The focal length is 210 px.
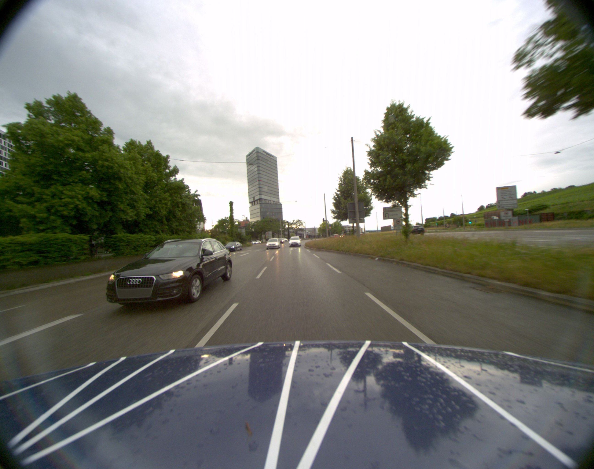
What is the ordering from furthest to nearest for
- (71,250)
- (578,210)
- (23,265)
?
(578,210)
(71,250)
(23,265)

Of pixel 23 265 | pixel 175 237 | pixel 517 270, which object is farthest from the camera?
pixel 175 237

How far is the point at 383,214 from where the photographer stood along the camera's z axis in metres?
19.1

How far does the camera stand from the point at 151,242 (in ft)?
61.6

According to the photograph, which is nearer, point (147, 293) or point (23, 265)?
point (147, 293)

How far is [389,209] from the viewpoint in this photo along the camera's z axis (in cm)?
1926

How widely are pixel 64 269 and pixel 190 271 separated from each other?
11.3 metres

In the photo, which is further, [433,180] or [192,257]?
[433,180]

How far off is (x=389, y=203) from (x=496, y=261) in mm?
8021

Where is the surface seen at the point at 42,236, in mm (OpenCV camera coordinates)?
(-12770, 6, 10426)

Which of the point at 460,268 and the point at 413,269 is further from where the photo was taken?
the point at 413,269

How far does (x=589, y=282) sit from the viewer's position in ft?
15.2

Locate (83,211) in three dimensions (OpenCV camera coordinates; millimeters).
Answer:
(-13683, -1614, 13265)

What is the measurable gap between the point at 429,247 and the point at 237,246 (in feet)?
80.5

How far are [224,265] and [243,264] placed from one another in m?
6.42

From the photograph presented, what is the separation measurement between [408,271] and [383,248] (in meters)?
4.98

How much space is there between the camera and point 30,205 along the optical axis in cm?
1267

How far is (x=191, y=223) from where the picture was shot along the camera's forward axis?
2766 centimetres

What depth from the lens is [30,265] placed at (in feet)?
33.6

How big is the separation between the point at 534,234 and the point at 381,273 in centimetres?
1945

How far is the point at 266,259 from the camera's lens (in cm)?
1568

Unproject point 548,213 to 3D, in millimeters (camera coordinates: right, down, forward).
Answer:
(59593, -5577, 49660)

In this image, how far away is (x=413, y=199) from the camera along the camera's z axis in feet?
50.2
